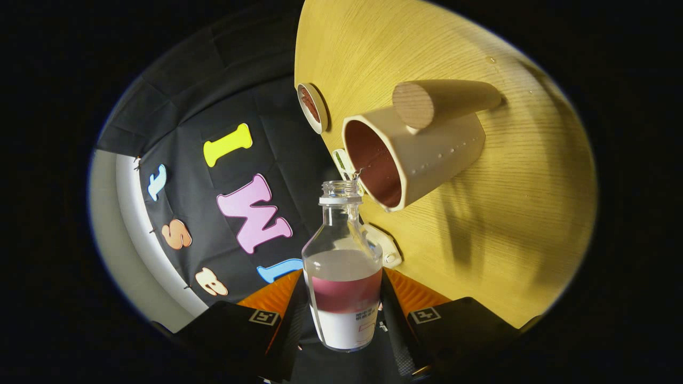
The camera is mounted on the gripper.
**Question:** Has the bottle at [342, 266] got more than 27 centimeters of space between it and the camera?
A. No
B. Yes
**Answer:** A.

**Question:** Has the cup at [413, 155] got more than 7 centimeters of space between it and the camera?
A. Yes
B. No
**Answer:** A.

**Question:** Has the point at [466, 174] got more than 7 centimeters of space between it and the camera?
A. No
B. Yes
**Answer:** B.

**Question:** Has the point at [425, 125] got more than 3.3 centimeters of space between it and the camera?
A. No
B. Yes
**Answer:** B.

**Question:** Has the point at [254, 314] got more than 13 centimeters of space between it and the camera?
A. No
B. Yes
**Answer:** A.

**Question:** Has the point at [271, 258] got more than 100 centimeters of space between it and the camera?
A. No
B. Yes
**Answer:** A.

